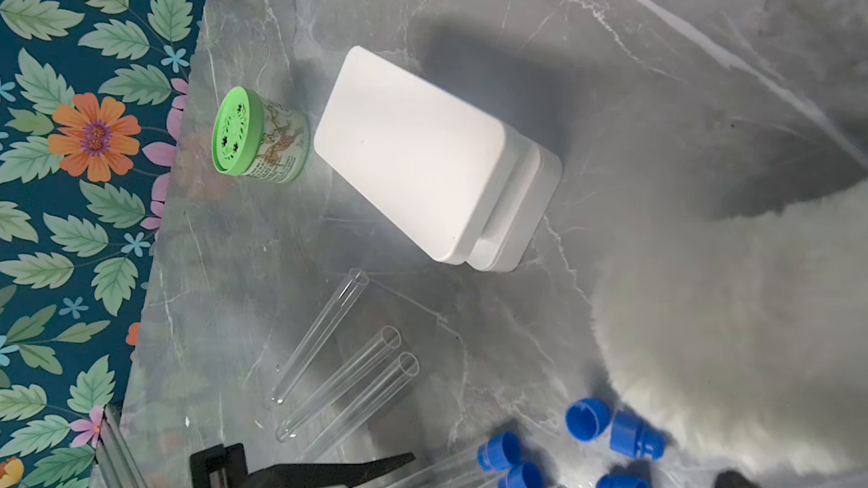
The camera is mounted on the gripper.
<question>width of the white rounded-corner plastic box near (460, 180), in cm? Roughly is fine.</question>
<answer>6 cm</answer>
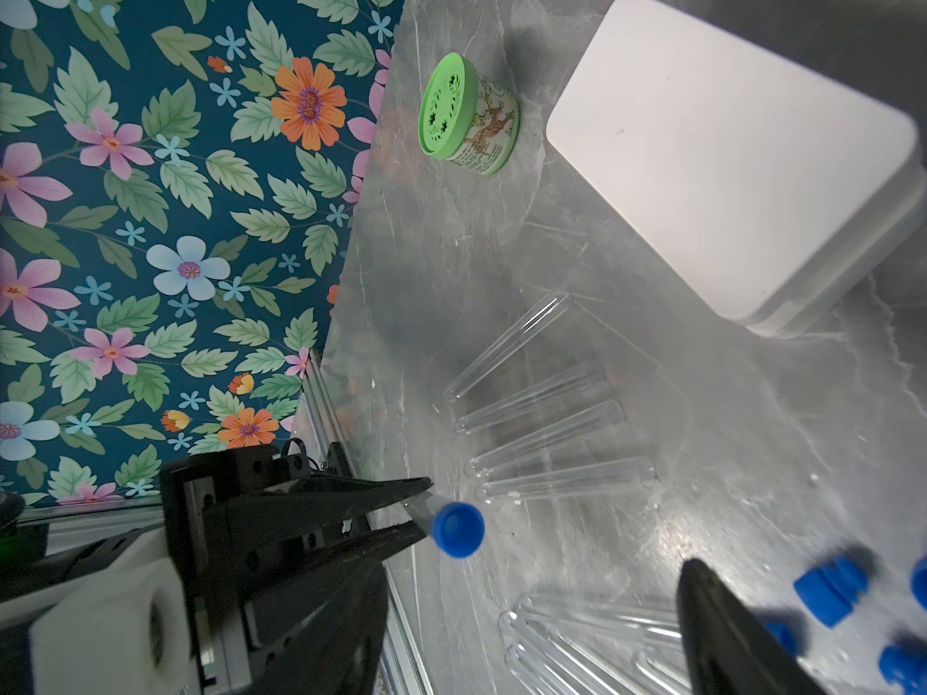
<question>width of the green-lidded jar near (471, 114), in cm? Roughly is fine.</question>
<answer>8 cm</answer>
